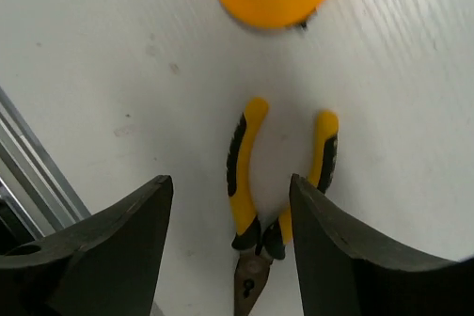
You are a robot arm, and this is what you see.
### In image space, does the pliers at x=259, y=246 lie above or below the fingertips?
below

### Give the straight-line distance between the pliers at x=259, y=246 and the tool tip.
approximately 9 centimeters

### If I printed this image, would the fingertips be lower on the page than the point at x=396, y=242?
no

